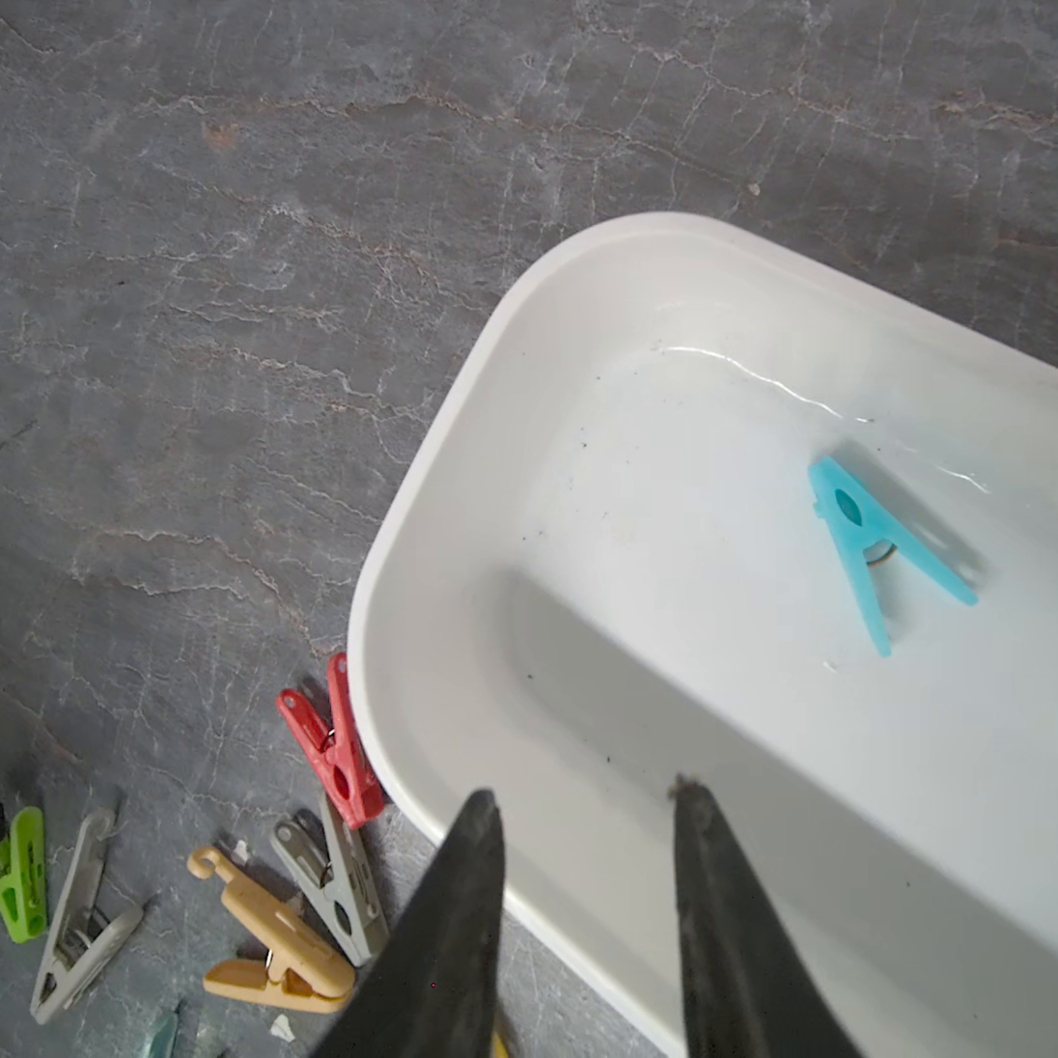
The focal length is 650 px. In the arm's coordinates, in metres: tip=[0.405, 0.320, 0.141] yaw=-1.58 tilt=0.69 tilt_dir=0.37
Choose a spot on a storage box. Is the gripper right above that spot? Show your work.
Storage box: at (435, 463)
Spot straight below the gripper: (687, 698)
Gap right in the picture: about -0.059 m
Gap up in the picture: about 0.063 m
Picture right, in the arm's axes = (cos(yaw), sin(yaw)) = (cos(-1.58), sin(-1.58)) = (-0.009, -1.000)
Picture up, in the arm's axes = (-sin(yaw), cos(yaw)) = (1.000, -0.009)
Move = gap right * picture right + gap up * picture up = -0.059 * (-0.009, -1.000) + 0.063 * (1.000, -0.009) = (0.064, 0.058) m
New position = tip + move = (0.405, 0.320) + (0.064, 0.058) = (0.469, 0.378) m
Distance to move = sqrt(0.064^2 + 0.058^2) = 0.086 m
Lined up (within 0.02 m)? 0.086 >= 0.02, so no
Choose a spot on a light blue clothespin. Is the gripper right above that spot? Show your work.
Light blue clothespin: at (877, 540)
Spot straight below the gripper: (687, 698)
Gap right in the picture: about 0.058 m
Gap up in the picture: about 0.047 m
Picture right, in the arm's axes = (cos(yaw), sin(yaw)) = (cos(-1.58), sin(-1.58)) = (-0.009, -1.000)
Picture up, in the arm's axes = (-sin(yaw), cos(yaw)) = (1.000, -0.009)
Move = gap right * picture right + gap up * picture up = 0.058 * (-0.009, -1.000) + 0.047 * (1.000, -0.009) = (0.046, -0.058) m
New position = tip + move = (0.405, 0.320) + (0.046, -0.058) = (0.451, 0.262) m
Distance to move = sqrt(0.046^2 + (-0.058)^2) = 0.074 m
Lined up (within 0.02 m)? 0.074 >= 0.02, so no
